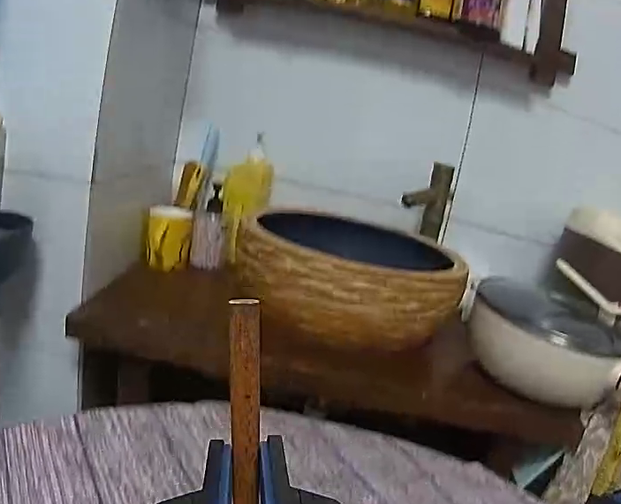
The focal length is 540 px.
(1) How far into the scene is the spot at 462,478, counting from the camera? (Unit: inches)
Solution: Around 20.8 in
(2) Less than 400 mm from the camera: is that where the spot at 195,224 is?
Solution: No
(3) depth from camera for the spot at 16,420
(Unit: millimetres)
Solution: Around 842 mm
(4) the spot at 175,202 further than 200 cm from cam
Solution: No
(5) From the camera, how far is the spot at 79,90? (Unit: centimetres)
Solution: Around 70.4 cm
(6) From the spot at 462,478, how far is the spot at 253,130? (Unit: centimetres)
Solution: Around 80.1 cm
